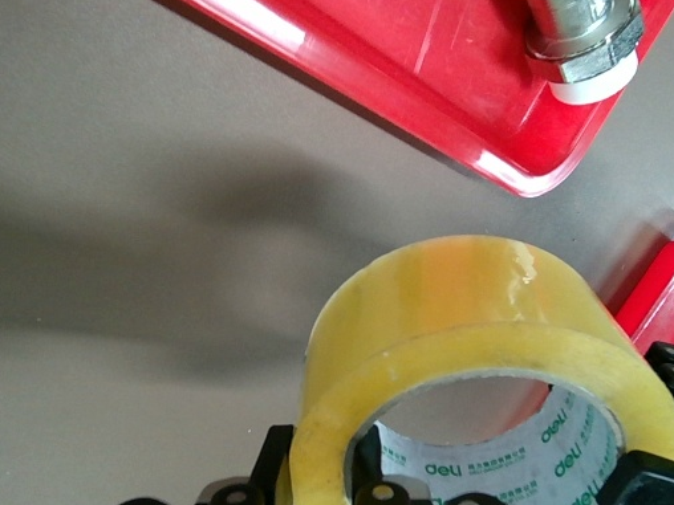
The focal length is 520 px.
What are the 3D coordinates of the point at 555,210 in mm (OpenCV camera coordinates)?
(144, -28, 334)

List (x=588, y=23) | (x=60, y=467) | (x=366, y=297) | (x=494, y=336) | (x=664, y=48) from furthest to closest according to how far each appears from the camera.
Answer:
(x=664, y=48), (x=60, y=467), (x=588, y=23), (x=366, y=297), (x=494, y=336)

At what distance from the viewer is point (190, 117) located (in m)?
0.191

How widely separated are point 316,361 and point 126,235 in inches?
3.93

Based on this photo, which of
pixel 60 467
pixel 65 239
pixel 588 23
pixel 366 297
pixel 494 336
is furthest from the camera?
pixel 60 467

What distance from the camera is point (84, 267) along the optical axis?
0.198 metres

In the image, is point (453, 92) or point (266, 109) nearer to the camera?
point (266, 109)

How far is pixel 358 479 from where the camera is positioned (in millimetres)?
128

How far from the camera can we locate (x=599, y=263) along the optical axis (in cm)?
39.7

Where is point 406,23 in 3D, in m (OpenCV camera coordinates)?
(0.029, -0.096, 0.215)

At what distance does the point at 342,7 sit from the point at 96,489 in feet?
0.814

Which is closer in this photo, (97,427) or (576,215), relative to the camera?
(97,427)

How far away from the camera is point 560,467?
0.175 meters

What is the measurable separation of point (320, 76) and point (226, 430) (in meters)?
0.193

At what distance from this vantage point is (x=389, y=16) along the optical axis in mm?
209

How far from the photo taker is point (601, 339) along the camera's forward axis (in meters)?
0.119

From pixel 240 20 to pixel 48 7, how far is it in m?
0.057

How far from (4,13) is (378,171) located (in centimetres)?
15.2

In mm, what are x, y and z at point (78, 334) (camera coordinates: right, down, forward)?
(-104, 33, 210)

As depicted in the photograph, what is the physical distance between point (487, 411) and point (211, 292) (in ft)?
0.926

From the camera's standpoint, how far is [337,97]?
0.714 ft

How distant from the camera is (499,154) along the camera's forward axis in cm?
24.8

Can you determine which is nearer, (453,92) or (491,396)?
(453,92)
